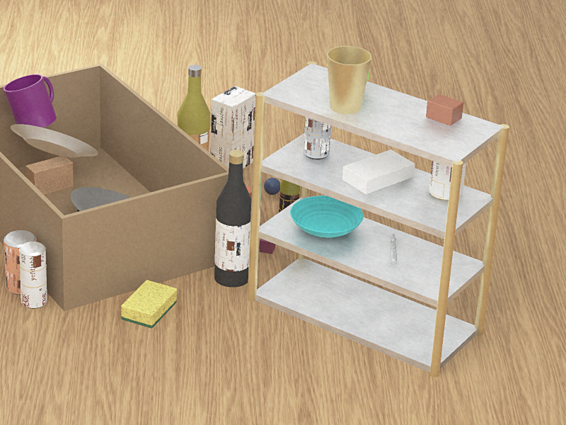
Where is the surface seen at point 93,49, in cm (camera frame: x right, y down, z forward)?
(-50.9, -43.7, 460.2)

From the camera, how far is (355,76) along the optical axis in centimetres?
323.6

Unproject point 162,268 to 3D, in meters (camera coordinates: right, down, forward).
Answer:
(-0.254, 0.117, 3.606)

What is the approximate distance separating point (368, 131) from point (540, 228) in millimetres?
808

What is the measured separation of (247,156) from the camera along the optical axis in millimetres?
4069

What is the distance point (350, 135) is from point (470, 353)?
949mm

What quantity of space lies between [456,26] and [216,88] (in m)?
0.807

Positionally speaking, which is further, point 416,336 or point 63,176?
point 63,176

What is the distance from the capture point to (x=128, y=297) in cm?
356.6

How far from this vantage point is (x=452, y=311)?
357.7 cm

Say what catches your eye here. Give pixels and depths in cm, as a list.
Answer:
- block (266, 246): 373.5 cm
- can (33, 275): 346.9 cm

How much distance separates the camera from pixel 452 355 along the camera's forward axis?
3428 millimetres

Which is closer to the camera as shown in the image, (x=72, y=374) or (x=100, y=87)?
(x=72, y=374)

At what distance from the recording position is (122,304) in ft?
11.415

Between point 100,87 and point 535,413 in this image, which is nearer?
point 535,413

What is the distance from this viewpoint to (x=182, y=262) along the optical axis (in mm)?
3630

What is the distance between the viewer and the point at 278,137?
4213 mm

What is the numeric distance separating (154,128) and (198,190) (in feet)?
1.100
